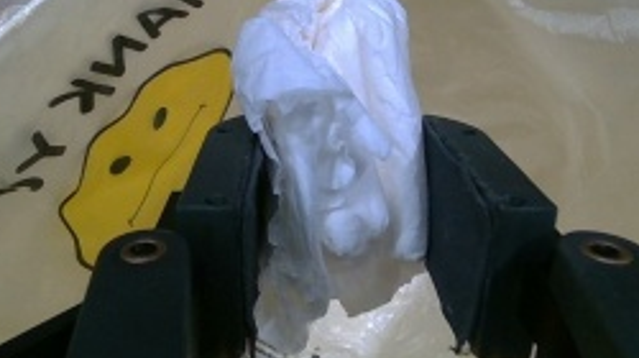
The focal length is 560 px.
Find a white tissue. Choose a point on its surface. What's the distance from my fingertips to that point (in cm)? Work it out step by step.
Where the fingertips would meet: pixel (344, 172), depth ~ 11.4 cm
White tissue: pixel (320, 52), depth ~ 9.6 cm
Ahead = object depth - fingertip depth = 9.6 - 11.4 = -1.8 cm
Right of the fingertips ~ -0.5 cm
Down from the fingertips ~ -2.2 cm
Straight-line distance = sqrt(ahead**2 + right**2 + down**2) = sqrt((-1.8)**2 + (-0.5)**2 + (-2.2)**2) = 2.9 cm
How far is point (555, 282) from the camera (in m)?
0.071
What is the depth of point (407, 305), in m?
0.230
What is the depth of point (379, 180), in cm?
9.3
